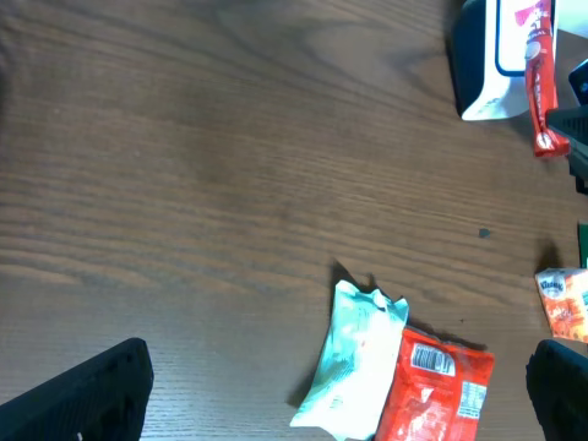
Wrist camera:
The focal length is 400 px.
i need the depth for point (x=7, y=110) 33.5 centimeters.
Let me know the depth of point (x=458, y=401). 34.4 centimeters.
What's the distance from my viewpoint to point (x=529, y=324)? 41.1 centimeters.
